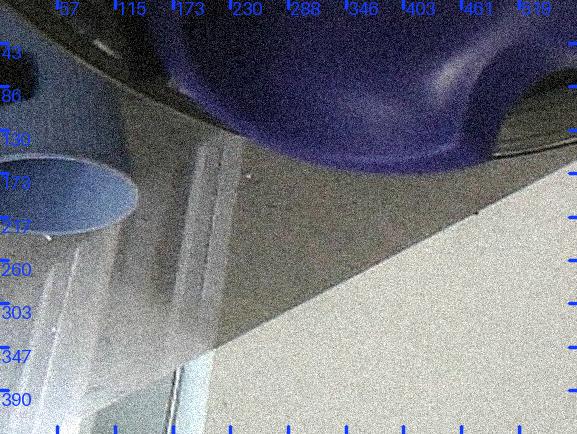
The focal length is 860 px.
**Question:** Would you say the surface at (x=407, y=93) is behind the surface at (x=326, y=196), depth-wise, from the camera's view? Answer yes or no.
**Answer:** No

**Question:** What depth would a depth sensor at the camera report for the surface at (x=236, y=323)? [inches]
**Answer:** Around 32.2 in

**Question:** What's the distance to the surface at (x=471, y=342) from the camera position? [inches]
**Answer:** Around 22.6 in

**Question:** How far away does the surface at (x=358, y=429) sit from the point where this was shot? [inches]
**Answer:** Around 25.2 in

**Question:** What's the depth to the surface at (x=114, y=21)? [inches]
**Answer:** Around 4.3 in

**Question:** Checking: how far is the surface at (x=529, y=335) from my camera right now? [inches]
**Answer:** Around 21.0 in

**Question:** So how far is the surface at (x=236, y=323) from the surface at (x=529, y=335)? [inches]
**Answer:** Around 13.8 in

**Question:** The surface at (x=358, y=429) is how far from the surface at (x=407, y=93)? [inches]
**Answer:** Around 21.7 in

